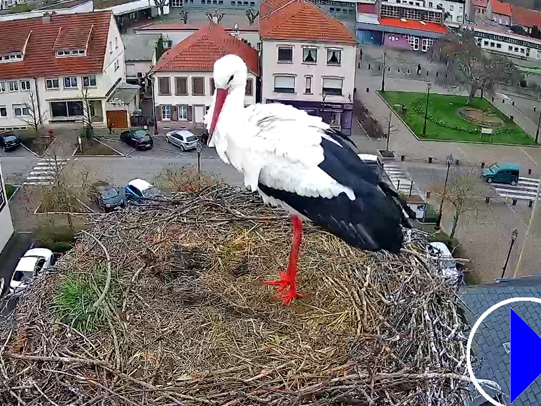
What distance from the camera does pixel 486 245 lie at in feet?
42.4

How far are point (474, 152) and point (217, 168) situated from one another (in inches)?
294

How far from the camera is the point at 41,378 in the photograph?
4.76 metres

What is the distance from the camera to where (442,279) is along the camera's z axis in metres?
5.78

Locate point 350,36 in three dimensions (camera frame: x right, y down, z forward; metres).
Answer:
(2.18, -4.51, 17.18)

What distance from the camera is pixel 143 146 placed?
16983 millimetres

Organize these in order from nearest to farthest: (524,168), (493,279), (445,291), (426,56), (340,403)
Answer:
(340,403), (445,291), (493,279), (524,168), (426,56)

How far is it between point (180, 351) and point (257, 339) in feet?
2.16

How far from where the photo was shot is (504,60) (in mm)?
25299

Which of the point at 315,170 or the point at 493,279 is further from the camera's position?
the point at 493,279

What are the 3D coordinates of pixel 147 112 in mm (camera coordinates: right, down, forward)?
(-3877, -2861, 20021)

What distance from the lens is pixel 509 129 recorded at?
20.0 m

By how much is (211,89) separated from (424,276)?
505 inches

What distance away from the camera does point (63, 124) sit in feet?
60.5

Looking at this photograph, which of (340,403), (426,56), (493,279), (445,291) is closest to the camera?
(340,403)

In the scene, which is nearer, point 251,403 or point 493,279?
point 251,403

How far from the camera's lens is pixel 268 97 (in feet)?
59.1

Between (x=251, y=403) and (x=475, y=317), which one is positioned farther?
(x=475, y=317)

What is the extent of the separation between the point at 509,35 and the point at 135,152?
20.4m

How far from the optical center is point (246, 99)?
17.9 meters

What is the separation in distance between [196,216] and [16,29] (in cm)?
1324

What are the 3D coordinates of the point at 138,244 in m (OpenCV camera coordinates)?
(-1.39, 0.43, 6.66)

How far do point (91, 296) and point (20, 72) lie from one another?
13.5 meters
